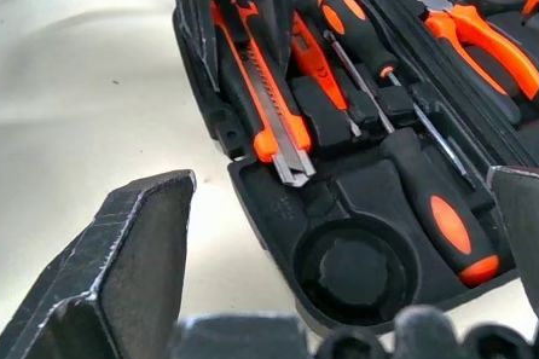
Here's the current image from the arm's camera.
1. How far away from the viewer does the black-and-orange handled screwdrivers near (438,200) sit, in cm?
Somewhere near 23.9 centimeters.
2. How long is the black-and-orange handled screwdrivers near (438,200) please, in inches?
Estimated 3.5 inches.
